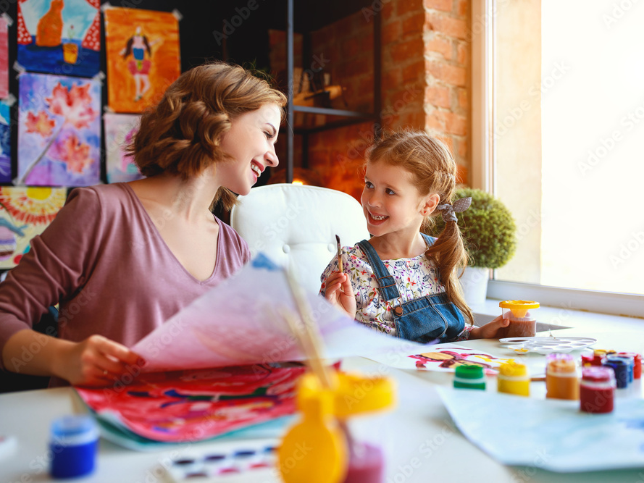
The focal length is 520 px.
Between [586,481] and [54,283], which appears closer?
[586,481]

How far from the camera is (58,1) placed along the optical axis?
2277 millimetres

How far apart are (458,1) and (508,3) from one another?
8.8 inches

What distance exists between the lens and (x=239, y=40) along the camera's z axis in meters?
2.62

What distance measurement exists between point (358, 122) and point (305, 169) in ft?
1.20

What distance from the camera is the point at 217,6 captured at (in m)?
2.60

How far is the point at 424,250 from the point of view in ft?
5.19

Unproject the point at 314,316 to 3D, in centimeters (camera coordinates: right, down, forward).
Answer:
(-1, 8, 55)

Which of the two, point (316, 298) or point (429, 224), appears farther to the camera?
point (429, 224)

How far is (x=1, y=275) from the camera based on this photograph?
2.20 m

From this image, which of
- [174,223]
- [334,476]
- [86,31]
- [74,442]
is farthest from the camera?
[86,31]

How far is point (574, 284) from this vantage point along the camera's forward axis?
6.67 feet

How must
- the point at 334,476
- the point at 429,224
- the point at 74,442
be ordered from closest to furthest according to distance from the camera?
the point at 334,476 → the point at 74,442 → the point at 429,224

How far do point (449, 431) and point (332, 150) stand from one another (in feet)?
7.53

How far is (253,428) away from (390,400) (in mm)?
225

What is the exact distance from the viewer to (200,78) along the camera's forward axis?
112 cm

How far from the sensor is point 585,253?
2.00m

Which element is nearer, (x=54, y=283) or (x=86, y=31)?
(x=54, y=283)

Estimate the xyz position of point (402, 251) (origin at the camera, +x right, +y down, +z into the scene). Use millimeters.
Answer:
(238, 30, 1536)

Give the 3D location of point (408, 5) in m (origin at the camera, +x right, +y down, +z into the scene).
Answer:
(0.40, -1.08, 2.38)

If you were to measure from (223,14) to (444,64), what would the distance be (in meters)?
1.12

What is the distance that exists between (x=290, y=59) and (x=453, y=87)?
30.2 inches

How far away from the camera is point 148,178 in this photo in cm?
111
